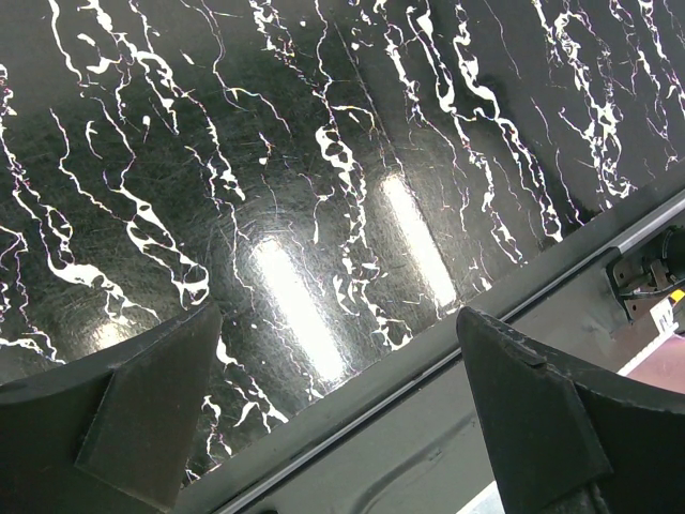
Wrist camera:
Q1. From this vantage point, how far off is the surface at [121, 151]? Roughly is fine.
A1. 30 centimetres

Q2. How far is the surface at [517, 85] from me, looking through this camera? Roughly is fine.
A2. 43 centimetres

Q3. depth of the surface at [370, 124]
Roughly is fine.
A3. 37 centimetres

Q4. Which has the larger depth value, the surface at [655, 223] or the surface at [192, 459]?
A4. the surface at [655, 223]

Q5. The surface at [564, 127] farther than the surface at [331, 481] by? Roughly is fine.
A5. 10 centimetres

